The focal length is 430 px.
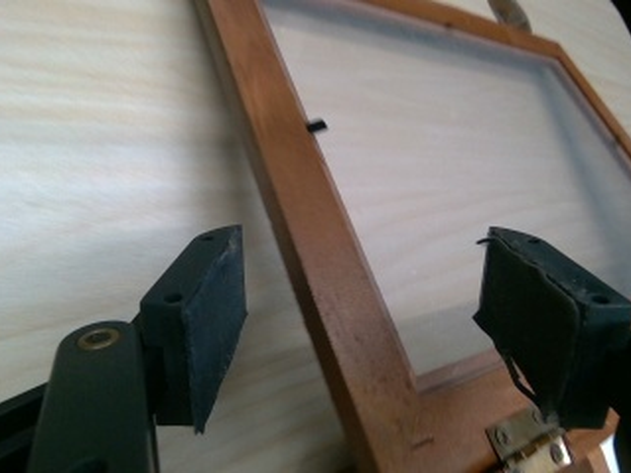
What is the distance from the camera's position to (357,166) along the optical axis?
17.5cm

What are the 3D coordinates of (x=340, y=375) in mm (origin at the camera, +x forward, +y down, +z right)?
(91, 30, 5)

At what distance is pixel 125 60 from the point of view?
139mm

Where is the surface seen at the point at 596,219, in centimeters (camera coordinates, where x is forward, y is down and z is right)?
(26.4, -1.1, 17.8)

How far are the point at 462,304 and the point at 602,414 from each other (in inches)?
4.23

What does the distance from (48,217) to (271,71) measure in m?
0.075

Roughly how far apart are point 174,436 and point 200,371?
0.159ft

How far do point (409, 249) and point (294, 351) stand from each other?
6.7 cm

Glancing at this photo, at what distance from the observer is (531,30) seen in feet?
1.041

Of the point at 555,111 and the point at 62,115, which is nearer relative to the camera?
the point at 62,115

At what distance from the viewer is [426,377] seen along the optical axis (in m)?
0.102

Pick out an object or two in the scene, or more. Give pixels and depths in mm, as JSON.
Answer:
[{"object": "brass hinge", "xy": [529, 438], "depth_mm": 102}]

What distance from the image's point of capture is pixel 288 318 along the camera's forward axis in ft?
0.450

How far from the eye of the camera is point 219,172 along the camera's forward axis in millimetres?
143

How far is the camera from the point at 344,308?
99mm

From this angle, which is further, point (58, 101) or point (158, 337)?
point (58, 101)

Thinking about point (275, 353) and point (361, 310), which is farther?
point (275, 353)

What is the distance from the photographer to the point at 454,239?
0.190 metres
